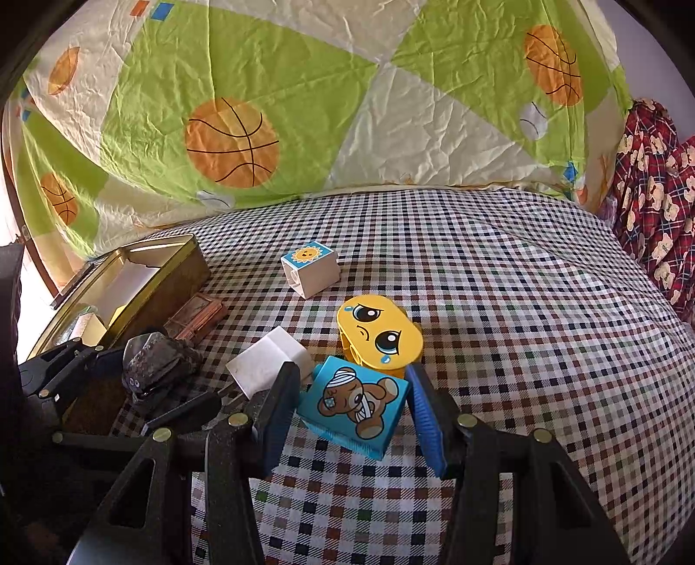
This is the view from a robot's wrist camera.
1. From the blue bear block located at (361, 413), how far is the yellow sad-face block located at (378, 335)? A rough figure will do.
0.06 meters
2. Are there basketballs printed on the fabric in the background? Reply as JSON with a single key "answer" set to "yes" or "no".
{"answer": "yes"}
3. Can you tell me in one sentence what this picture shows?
A black gripper reaches over a checked cloth where small picture blocks lie near a gold-coloured box, with a colourful ball-patterned fabric hanging behind.
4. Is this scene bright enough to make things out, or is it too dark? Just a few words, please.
Bright enough, with daylight.
